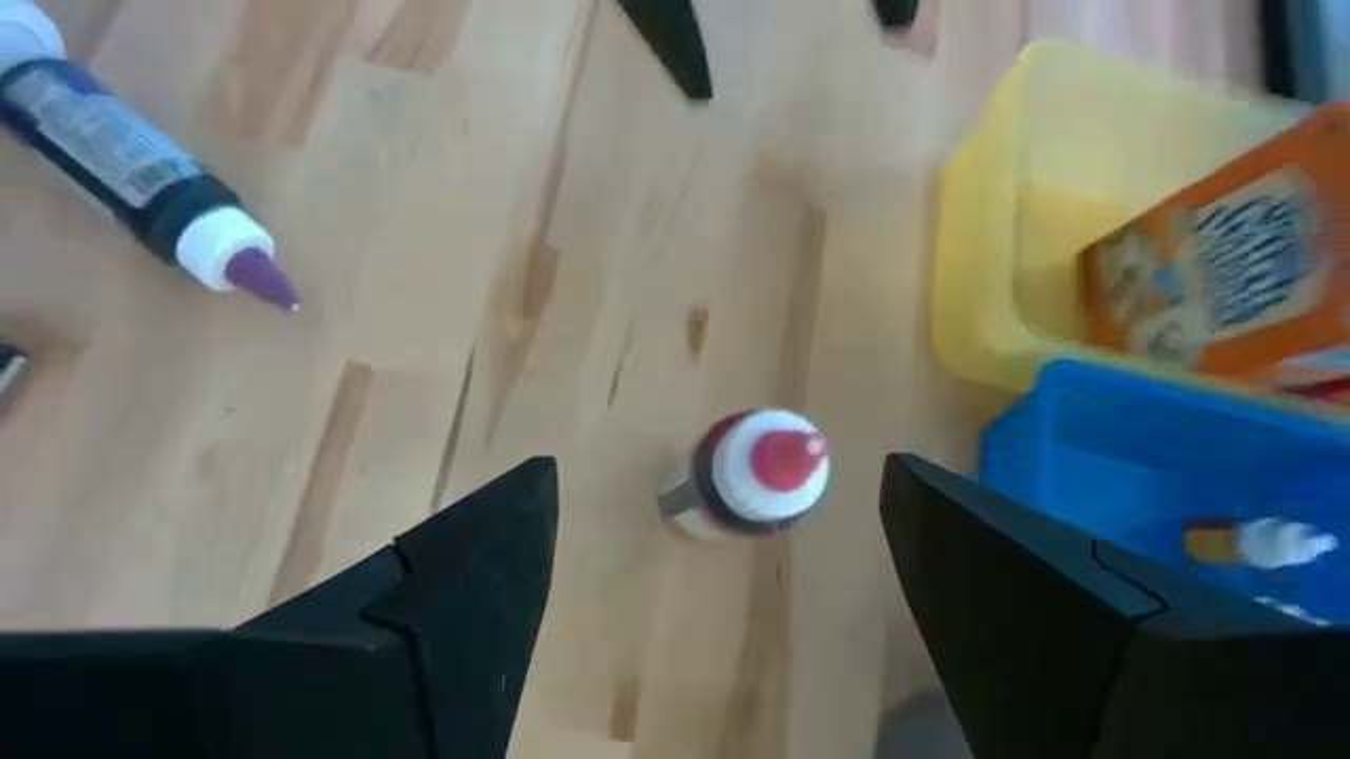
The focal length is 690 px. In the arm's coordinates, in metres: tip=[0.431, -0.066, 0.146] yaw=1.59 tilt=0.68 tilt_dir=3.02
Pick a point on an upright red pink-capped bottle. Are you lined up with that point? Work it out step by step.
Upright red pink-capped bottle: pixel (754, 473)
Spot straight below the gripper: (653, 553)
Offset right in the picture: about 0.015 m
Offset up in the picture: about 0.013 m
Picture right, in the arm's axes = (cos(yaw), sin(yaw)) = (cos(1.59), sin(1.59)) = (-0.019, 1.000)
Picture up, in the arm's axes = (-sin(yaw), cos(yaw)) = (-1.000, -0.019)
Move = offset right * picture right + offset up * picture up = 0.015 * (-0.019, 1.000) + 0.013 * (-1.000, -0.019) = (-0.013, 0.015) m
Target = tip + move = (0.431, -0.066) + (-0.013, 0.015) = (0.418, -0.051) m
Distance to move = sqrt((-0.013)^2 + 0.015^2) = 0.01985 m
Lined up (within 0.02 m)? 0.01985 < 0.02, so yes
